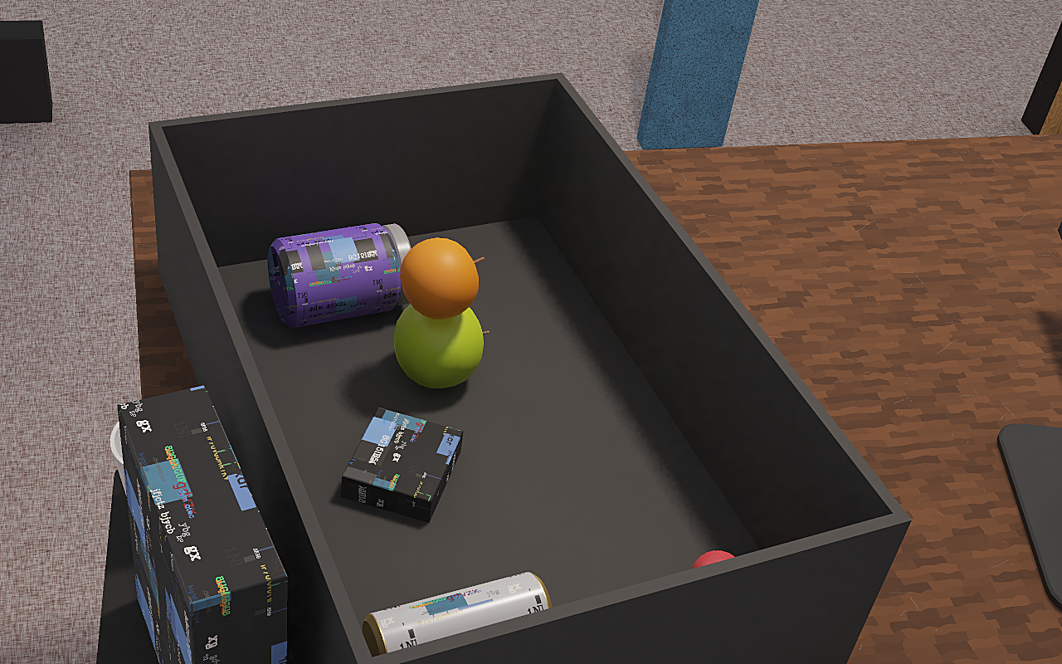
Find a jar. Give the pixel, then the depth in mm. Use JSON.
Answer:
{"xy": [337, 273], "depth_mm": 1247}

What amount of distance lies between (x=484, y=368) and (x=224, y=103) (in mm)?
2111

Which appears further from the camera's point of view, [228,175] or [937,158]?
[937,158]

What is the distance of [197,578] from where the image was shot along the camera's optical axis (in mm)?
815

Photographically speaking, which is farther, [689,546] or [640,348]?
[640,348]

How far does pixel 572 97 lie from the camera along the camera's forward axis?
1333mm

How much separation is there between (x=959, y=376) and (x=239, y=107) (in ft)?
7.252

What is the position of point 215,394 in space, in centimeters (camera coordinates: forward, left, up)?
(114.4, 25.9, -5.1)

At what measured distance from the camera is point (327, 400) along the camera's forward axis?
4.014 ft

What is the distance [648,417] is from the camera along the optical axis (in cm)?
125.6

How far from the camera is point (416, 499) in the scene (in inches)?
44.00

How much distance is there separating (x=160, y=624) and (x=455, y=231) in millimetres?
592

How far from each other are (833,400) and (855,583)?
335mm

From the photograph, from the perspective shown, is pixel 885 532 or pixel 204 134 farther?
pixel 204 134

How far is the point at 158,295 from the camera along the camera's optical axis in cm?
130.5

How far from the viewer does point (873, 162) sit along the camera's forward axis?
1.629 meters

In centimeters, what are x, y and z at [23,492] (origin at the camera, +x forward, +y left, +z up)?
(228.2, 83.1, -26.3)

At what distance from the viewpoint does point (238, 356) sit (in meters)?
1.012
